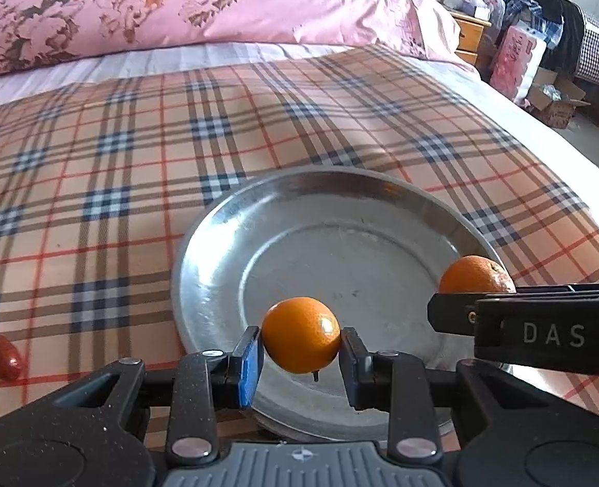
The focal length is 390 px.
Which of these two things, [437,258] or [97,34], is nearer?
[437,258]

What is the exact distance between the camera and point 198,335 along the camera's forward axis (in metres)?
0.189

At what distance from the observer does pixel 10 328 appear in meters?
0.189

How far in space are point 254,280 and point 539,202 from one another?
0.857 ft

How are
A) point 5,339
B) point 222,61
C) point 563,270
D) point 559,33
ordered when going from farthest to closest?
point 559,33 → point 222,61 → point 563,270 → point 5,339

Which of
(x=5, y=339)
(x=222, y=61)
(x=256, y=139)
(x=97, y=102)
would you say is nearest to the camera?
(x=5, y=339)

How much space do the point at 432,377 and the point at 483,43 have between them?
247.0 centimetres

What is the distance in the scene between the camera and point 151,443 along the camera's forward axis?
15.6cm

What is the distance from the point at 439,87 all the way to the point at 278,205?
31.9 cm

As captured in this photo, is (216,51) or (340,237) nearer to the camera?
(340,237)

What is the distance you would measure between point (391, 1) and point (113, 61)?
0.699 metres

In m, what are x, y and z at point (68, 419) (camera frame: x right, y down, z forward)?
(-0.046, 0.035, 0.061)

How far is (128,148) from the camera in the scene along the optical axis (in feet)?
1.112

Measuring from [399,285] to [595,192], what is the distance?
455mm

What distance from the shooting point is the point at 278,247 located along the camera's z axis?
265 mm

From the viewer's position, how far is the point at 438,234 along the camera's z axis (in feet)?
0.892

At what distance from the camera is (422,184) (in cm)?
31.2

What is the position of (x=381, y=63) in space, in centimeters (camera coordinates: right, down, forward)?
(12.2, -27.3, 52.9)

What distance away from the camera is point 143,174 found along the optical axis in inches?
12.21

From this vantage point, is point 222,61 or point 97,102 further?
point 222,61

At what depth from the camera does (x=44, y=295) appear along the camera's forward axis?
21.1cm

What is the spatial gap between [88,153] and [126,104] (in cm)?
9.4

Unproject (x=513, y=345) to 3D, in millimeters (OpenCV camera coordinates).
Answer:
(63, 30, 98)
